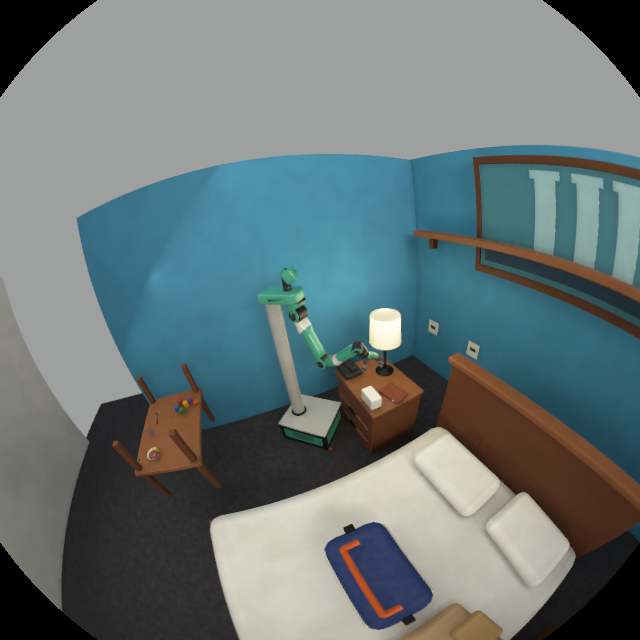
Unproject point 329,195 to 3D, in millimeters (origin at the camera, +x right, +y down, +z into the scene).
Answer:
(91, -1193, 2035)

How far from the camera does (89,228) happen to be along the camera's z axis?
125.3 centimetres

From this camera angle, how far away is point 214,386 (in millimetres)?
2306

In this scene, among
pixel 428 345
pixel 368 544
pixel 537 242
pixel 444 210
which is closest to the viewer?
pixel 368 544

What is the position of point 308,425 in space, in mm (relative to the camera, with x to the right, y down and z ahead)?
(-110, 1010, 2094)

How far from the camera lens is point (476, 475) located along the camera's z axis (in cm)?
107.1

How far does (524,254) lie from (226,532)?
2.862 meters

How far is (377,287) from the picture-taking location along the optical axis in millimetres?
2633

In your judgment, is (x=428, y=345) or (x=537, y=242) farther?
(x=428, y=345)

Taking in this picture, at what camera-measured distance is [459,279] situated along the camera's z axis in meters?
2.169

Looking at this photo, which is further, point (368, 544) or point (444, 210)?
point (444, 210)

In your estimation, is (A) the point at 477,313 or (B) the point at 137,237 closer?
(B) the point at 137,237

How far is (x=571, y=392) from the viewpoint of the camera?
1.087 m

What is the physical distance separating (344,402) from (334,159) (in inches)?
96.38

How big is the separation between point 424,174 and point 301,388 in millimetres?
2890

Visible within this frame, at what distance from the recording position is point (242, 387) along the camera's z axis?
96.17 inches

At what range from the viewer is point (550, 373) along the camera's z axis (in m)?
1.307

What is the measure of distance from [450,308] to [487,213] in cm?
118.6

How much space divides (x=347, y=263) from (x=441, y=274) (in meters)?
1.102

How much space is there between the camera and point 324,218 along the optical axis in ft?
6.914

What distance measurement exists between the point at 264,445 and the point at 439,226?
9.959ft

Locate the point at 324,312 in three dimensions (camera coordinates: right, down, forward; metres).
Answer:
(0.048, -0.079, 2.489)

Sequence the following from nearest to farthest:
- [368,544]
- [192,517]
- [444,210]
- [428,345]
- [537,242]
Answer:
1. [368,544]
2. [537,242]
3. [192,517]
4. [444,210]
5. [428,345]
